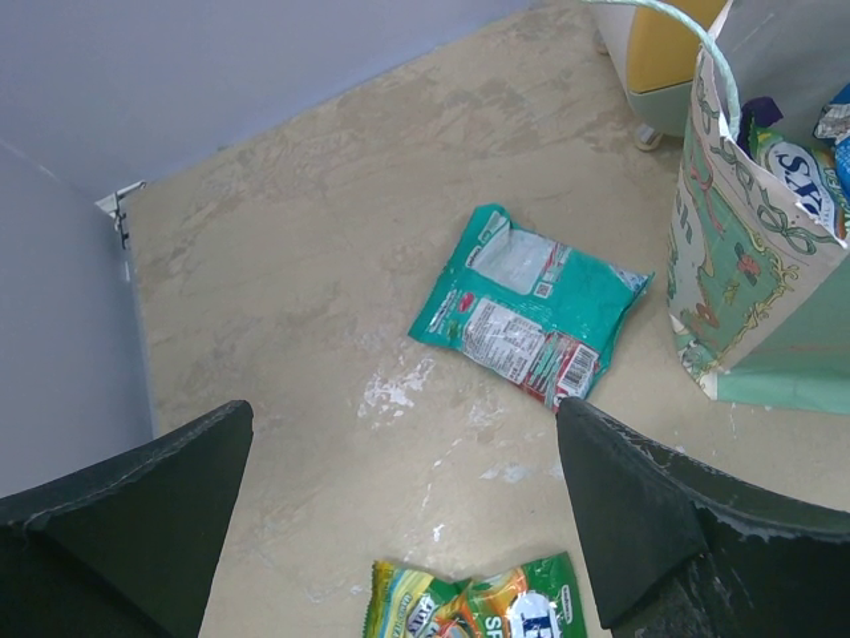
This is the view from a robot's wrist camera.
Prompt: Looking at the teal packet, how wide is it (inches)? Return JSON.
Response: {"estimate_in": 5.8}

Prompt: Estimate how far from the lens the bag at x=757, y=271 is. [inches] Return JSON.
Response: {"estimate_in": 9.0}

